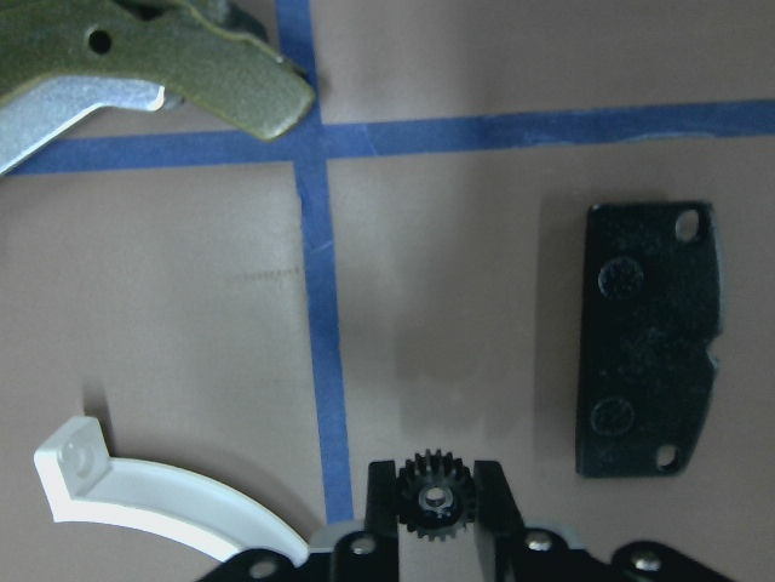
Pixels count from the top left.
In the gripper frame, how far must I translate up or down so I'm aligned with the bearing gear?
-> 0.003 m up
